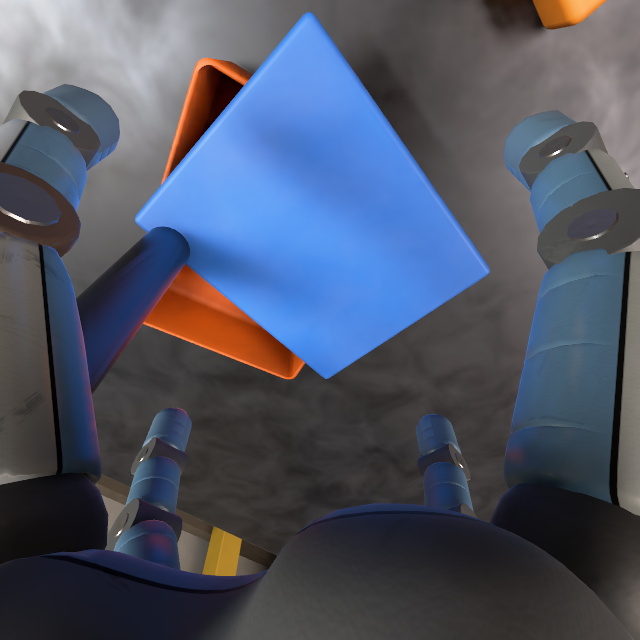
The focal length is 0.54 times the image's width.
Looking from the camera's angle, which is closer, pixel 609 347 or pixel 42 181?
pixel 609 347

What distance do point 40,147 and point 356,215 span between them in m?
0.159

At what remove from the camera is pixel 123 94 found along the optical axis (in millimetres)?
233

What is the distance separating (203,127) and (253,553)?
2.525 m

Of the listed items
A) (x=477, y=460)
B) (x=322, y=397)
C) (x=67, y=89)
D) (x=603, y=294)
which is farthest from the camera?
(x=477, y=460)

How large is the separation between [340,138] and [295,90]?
32mm

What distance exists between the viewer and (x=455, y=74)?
227 mm

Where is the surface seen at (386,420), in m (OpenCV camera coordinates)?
(0.077, 0.116, 0.413)

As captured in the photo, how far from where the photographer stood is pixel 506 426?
16.51 inches

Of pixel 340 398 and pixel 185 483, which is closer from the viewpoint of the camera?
pixel 340 398

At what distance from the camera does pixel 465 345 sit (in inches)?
13.82

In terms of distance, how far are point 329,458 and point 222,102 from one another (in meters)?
0.394

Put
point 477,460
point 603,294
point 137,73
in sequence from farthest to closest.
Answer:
1. point 477,460
2. point 137,73
3. point 603,294

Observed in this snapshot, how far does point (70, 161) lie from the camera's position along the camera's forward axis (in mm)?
90

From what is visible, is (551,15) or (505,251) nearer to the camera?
(551,15)

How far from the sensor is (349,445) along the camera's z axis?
0.439 meters

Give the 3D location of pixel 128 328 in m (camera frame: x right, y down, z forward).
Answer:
(-0.082, 0.004, 0.153)

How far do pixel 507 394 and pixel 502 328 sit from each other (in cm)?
9.4

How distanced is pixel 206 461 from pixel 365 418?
0.700ft

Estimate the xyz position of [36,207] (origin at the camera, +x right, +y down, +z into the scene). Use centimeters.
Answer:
(-5.7, -2.3, 7.2)

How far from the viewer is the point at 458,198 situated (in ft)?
0.889

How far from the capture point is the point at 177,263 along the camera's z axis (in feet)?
0.677

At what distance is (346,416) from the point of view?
0.409 m
